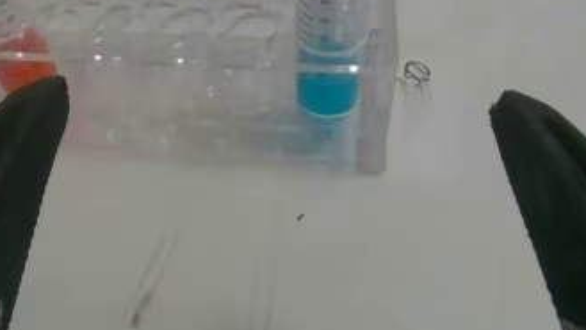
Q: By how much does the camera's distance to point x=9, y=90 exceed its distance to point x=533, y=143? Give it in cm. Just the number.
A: 15.5
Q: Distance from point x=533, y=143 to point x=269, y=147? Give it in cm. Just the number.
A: 18.8
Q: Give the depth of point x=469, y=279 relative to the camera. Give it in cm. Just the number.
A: 25.0
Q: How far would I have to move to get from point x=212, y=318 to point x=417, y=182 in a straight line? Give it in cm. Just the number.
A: 11.2
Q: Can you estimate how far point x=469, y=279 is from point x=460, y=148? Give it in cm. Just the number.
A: 6.7
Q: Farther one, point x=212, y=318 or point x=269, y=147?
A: point x=269, y=147
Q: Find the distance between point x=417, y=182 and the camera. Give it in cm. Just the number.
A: 27.7
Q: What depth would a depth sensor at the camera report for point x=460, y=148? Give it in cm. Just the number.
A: 28.8
